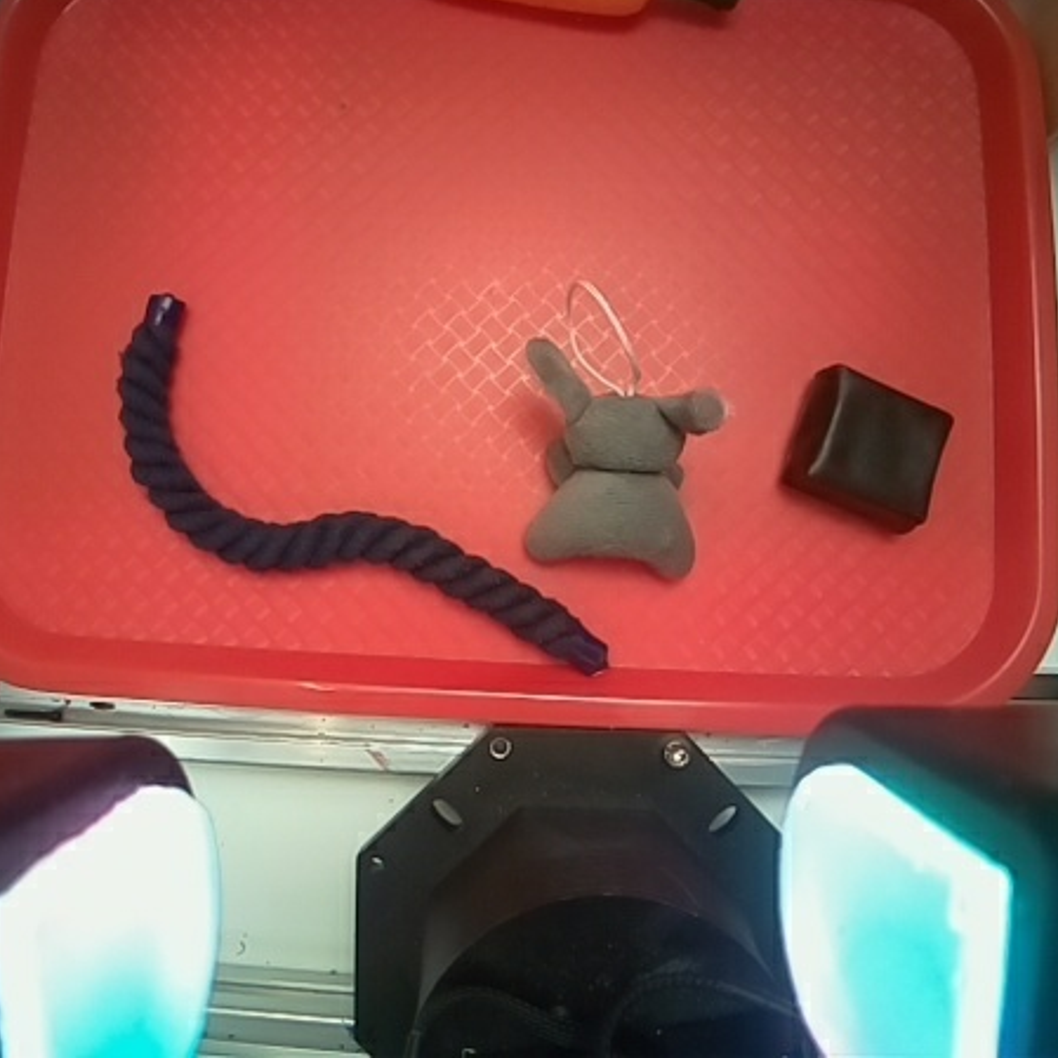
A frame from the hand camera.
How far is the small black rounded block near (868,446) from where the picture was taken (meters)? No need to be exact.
0.26
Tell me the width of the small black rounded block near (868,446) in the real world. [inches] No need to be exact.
2
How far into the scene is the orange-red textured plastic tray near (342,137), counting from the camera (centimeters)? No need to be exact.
30
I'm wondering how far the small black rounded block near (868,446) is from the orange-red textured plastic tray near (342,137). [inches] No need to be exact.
9
